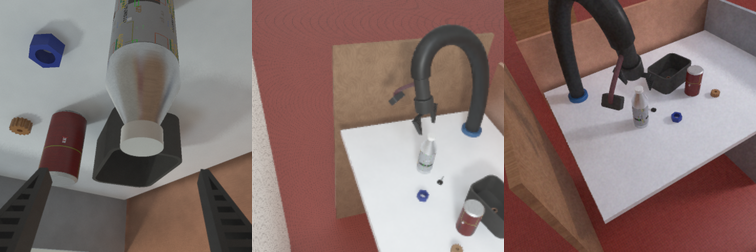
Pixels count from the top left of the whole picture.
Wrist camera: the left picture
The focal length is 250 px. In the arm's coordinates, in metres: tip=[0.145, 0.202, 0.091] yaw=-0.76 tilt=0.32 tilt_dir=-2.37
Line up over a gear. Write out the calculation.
Gear: pixel (21, 126)
Going straight down, the gripper lands at: (130, 85)
Gap right in the picture ≈ -0.215 m
Gap up in the picture ≈ -0.275 m
Picture right, in the arm's axes = (cos(yaw), sin(yaw)) = (cos(-0.76), sin(-0.76)) = (0.725, -0.689)
Picture up, in the arm's axes = (-sin(yaw), cos(yaw)) = (0.689, 0.725)
Move = gap right · picture right + gap up · picture up = -0.215 · (0.725, -0.689) + (-0.275) · (0.689, 0.725) = (-0.345, -0.051) m
Goal = tip + move = (0.145, 0.202) + (-0.345, -0.051) = (-0.200, 0.151) m
Length of the move = √((-0.345)² + (-0.051)²) = 0.349 m
Already lined up (within 0.02 m)? 0.349 ≥ 0.02, so no
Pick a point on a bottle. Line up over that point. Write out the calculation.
Bottle: pixel (143, 63)
Going straight down, the gripper lands at: (130, 85)
Gap right in the picture ≈ 0.009 m
Gap up in the picture ≈ 0.008 m
Picture right, in the arm's axes = (cos(yaw), sin(yaw)) = (cos(-0.76), sin(-0.76)) = (0.725, -0.689)
Picture up, in the arm's axes = (-sin(yaw), cos(yaw)) = (0.689, 0.725)
Move = gap right · picture right + gap up · picture up = 0.009 · (0.725, -0.689) + 0.008 · (0.689, 0.725) = (0.012, 0.000) m
Goal = tip + move = (0.145, 0.202) + (0.012, 0.000) = (0.157, 0.202) m
Length of the move = √(0.012² + 0.000²) = 0.012 m
Already lined up (within 0.02 m)? 0.012 < 0.02, so yes
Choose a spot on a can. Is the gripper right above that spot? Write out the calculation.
Can: pixel (64, 147)
Going straight down, the gripper lands at: (130, 85)
Gap right in the picture ≈ -0.114 m
Gap up in the picture ≈ -0.240 m
Picture right, in the arm's axes = (cos(yaw), sin(yaw)) = (cos(-0.76), sin(-0.76)) = (0.725, -0.689)
Picture up, in the arm's axes = (-sin(yaw), cos(yaw)) = (0.689, 0.725)
Move = gap right · picture right + gap up · picture up = -0.114 · (0.725, -0.689) + (-0.240) · (0.689, 0.725) = (-0.248, -0.095) m
Goal = tip + move = (0.145, 0.202) + (-0.248, -0.095) = (-0.103, 0.107) m
Length of the move = √((-0.248)² + (-0.095)²) = 0.266 m
Lined up (within 0.02 m)? 0.266 ≥ 0.02, so no
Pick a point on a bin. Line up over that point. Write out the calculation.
Bin: pixel (132, 165)
Going straight down, the gripper lands at: (130, 85)
Gap right in the picture ≈ -0.006 m
Gap up in the picture ≈ -0.409 m
Picture right, in the arm's axes = (cos(yaw), sin(yaw)) = (cos(-0.76), sin(-0.76)) = (0.725, -0.689)
Picture up, in the arm's axes = (-sin(yaw), cos(yaw)) = (0.689, 0.725)
Move = gap right · picture right + gap up · picture up = -0.006 · (0.725, -0.689) + (-0.409) · (0.689, 0.725) = (-0.286, -0.292) m
Goal = tip + move = (0.145, 0.202) + (-0.286, -0.292) = (-0.141, -0.090) m
Length of the move = √((-0.286)² + (-0.292)²) = 0.409 m
Already lined up (within 0.02 m)? 0.409 ≥ 0.02, so no
